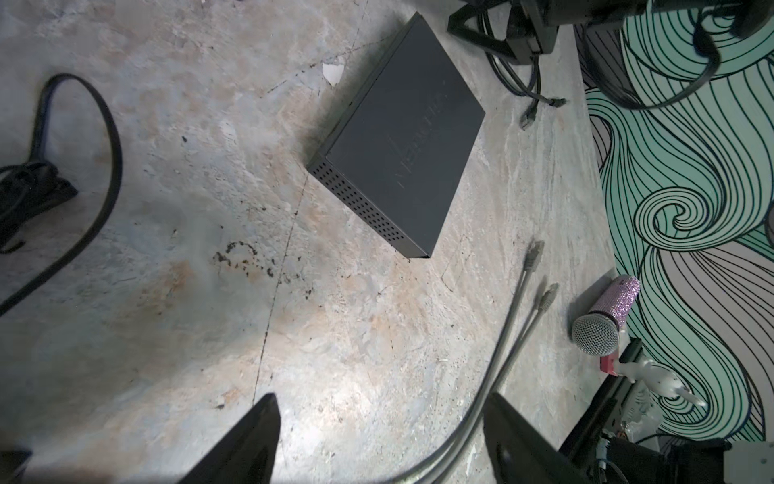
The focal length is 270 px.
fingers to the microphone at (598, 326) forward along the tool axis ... 21 cm
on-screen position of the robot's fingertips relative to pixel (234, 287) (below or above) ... below
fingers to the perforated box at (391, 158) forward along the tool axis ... 13 cm
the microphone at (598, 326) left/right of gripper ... right
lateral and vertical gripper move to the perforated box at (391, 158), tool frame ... 1 cm to the right, 6 cm up
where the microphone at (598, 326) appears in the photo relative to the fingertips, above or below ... above
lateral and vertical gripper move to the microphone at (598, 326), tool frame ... 29 cm to the right, 15 cm down
